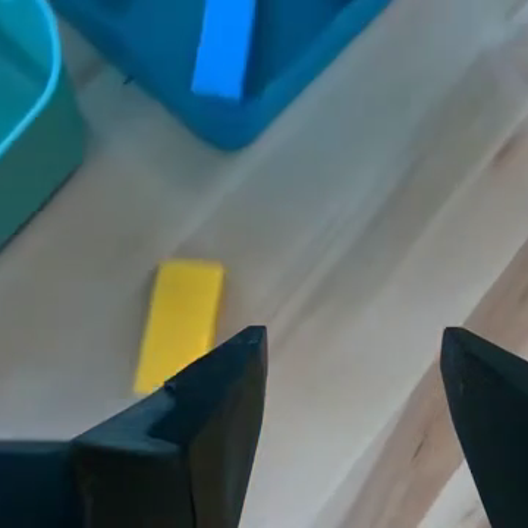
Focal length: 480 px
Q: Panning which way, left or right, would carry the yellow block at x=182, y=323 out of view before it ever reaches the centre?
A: right
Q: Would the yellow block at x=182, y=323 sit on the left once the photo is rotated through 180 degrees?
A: no
